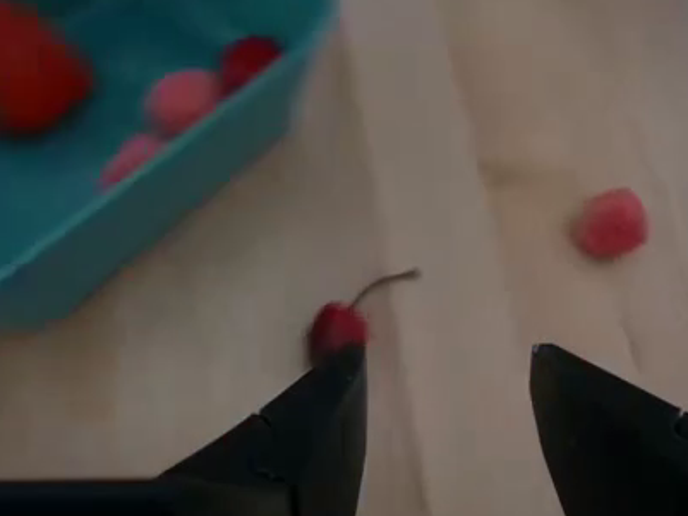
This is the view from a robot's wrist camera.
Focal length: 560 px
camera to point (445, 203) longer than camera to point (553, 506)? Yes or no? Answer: yes
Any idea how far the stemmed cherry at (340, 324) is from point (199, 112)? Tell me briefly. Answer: Around 0.088m.
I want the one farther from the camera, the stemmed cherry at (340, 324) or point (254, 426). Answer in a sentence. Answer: The stemmed cherry at (340, 324), it's more distant.
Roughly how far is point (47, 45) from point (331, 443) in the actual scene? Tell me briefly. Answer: Just about 0.171m.
